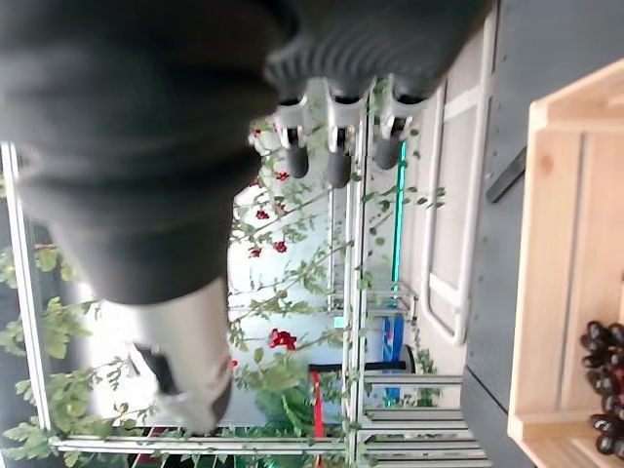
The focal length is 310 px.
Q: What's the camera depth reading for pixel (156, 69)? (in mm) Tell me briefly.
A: I'd estimate 46 mm.
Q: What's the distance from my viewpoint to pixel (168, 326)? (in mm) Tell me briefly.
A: 73 mm from the camera.
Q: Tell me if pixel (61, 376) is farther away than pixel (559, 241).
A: Yes.
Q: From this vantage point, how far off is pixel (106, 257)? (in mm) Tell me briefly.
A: I'd estimate 62 mm.
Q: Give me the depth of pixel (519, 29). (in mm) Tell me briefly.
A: Estimated at 549 mm.
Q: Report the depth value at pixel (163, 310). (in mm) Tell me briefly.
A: The depth is 71 mm.
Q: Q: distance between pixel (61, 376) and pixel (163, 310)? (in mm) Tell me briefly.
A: 1281 mm or so.
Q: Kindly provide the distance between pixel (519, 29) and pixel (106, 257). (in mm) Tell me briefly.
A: Roughly 764 mm in a straight line.
